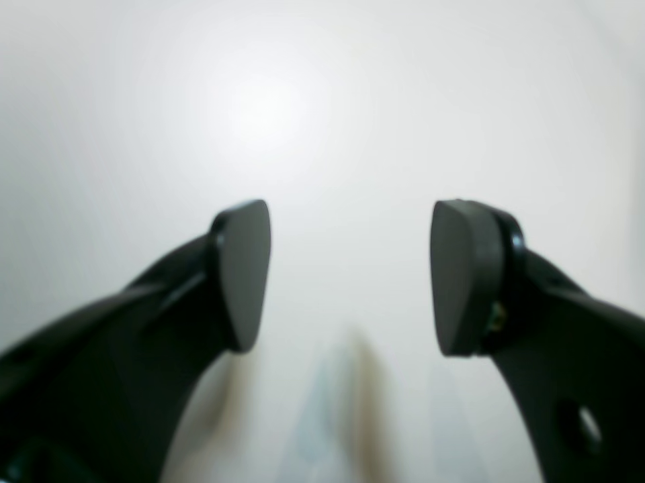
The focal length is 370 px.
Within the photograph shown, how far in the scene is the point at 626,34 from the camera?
0.837 feet

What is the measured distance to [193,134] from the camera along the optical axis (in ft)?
0.61

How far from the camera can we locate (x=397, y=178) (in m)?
0.20

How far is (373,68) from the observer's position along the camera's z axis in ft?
0.69

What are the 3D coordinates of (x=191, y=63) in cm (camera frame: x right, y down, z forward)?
(-6.6, -9.1, 19.2)

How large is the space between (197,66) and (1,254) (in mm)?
123

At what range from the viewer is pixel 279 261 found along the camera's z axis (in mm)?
183

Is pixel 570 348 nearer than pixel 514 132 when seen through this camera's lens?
Yes

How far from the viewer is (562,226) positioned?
0.22 metres

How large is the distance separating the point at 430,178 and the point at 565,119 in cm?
11.3

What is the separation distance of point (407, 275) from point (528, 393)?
0.12m

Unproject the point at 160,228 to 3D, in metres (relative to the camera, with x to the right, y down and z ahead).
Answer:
(-0.075, -0.006, 0.177)

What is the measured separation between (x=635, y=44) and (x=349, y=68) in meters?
0.23

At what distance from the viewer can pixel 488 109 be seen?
0.22 meters

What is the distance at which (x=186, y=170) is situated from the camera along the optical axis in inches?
7.20

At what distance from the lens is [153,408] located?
7.2cm

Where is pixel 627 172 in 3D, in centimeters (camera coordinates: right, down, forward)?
(21.1, -4.8, 23.4)

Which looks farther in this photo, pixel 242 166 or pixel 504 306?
pixel 242 166

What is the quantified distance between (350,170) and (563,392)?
0.496ft

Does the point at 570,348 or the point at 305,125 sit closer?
the point at 570,348

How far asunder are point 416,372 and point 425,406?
1.8 centimetres
